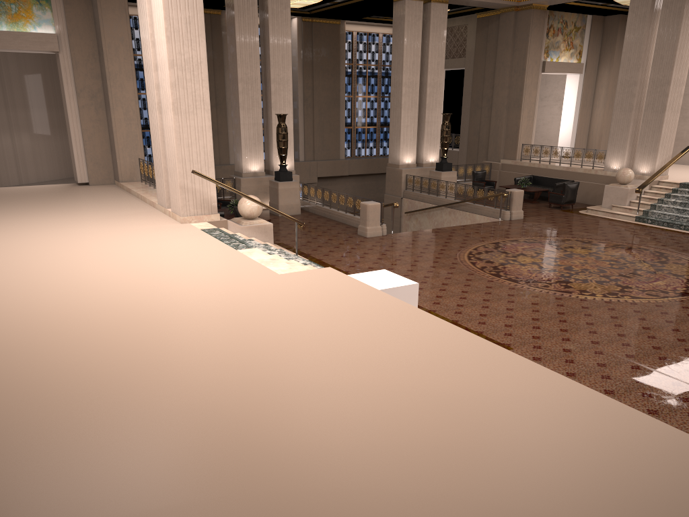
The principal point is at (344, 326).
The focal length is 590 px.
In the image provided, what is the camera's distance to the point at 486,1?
20212mm

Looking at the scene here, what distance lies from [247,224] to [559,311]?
606cm

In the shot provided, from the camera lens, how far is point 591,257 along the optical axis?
12.8 meters

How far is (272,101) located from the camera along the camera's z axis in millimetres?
17712

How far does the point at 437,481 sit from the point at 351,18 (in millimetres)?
24910

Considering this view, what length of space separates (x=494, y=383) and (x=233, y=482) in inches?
90.8

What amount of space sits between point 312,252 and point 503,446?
9604 mm

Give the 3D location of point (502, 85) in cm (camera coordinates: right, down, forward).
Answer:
(591, -903, 2219)

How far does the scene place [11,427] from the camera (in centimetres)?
409

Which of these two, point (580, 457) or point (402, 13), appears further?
point (402, 13)

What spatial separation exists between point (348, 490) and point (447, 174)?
17.8 meters

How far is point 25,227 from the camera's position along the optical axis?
34.8 feet

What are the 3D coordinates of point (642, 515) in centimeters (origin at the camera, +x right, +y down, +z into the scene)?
(164, 104, 325)

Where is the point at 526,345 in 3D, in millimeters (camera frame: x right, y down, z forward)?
(2482, 260, 8085)

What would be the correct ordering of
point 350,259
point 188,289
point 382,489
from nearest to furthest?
point 382,489 → point 188,289 → point 350,259

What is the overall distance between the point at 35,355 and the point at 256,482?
288 centimetres

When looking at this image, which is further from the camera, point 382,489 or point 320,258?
point 320,258

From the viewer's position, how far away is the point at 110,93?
14851mm

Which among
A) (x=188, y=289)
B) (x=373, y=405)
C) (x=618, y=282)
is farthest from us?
(x=618, y=282)

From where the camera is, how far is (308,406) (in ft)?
14.4

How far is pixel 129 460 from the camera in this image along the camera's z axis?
12.2 feet

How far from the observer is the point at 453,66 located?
24.5 metres
